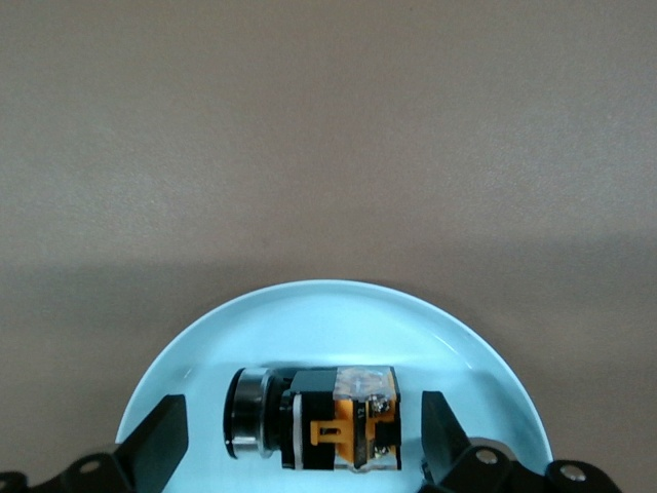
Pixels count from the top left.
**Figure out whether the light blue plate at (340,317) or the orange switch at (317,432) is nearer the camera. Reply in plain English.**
Of the light blue plate at (340,317) and the orange switch at (317,432), the one nearer the lens is the orange switch.

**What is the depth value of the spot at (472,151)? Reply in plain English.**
The spot at (472,151) is at a depth of 17.2 centimeters.

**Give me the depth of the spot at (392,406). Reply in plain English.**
The z-distance from the camera to the spot at (392,406) is 14.7 centimeters.

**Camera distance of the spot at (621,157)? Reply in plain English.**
The photo places the spot at (621,157) at a depth of 16.9 centimeters.

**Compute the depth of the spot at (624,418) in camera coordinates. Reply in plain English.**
The spot at (624,418) sits 17.4 centimeters from the camera.

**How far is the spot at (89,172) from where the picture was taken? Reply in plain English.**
The depth of the spot at (89,172) is 18.2 centimeters.

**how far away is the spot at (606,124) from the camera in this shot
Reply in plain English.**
The camera is separated from the spot at (606,124) by 16.9 centimeters.

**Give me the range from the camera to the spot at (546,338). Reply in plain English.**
Judging by eye, the spot at (546,338) is 17.4 centimeters from the camera.

